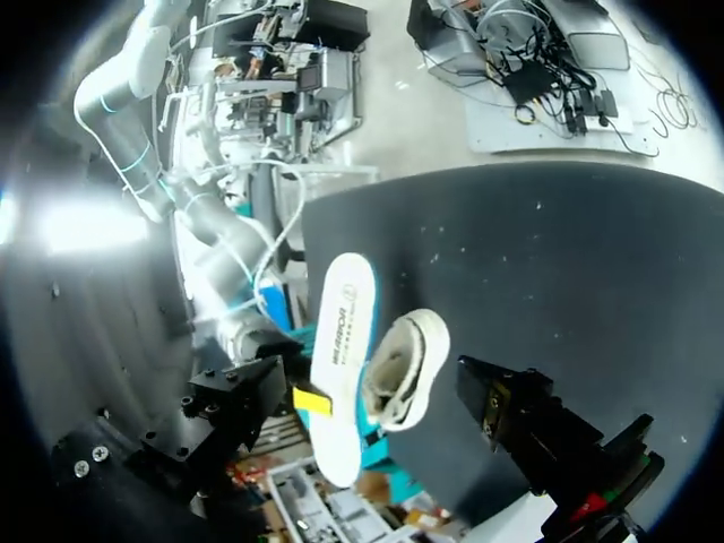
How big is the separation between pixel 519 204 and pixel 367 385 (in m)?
0.328

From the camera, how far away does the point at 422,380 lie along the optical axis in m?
0.317

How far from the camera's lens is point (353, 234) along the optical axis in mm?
463

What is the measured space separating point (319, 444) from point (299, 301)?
4.438 feet

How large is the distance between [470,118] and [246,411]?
3.660 ft

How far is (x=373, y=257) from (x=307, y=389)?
0.855 feet

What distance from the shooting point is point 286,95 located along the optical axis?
1712 millimetres

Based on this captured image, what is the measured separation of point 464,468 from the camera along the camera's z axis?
289 mm

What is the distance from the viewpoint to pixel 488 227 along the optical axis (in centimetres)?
22.0

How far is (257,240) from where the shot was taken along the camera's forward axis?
374mm

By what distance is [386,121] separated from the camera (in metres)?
1.317

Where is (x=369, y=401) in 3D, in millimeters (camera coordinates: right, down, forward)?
(1, 204, 363)

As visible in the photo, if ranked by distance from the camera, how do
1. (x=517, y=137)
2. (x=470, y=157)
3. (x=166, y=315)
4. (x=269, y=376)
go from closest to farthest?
(x=269, y=376) < (x=517, y=137) < (x=470, y=157) < (x=166, y=315)

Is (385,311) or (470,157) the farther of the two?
(470,157)

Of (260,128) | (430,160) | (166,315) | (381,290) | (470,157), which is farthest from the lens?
(166,315)

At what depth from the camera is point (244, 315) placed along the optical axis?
0.346 meters

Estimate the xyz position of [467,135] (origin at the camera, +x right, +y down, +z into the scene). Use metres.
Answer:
(0.455, -0.658, 0.890)

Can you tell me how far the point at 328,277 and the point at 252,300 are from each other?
24.6cm

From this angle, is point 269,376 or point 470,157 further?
point 470,157

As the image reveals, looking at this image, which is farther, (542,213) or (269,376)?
(542,213)

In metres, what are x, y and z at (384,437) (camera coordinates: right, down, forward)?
(0.039, 0.404, 0.513)

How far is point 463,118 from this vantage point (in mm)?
874

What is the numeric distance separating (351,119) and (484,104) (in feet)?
3.716
